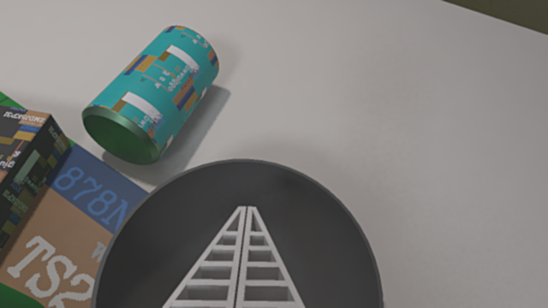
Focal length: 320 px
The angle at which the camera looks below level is 54°.
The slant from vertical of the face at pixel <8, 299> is 1°.
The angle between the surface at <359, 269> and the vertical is 17°.
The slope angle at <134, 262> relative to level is 64°.
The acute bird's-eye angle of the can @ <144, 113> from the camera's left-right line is 71°.
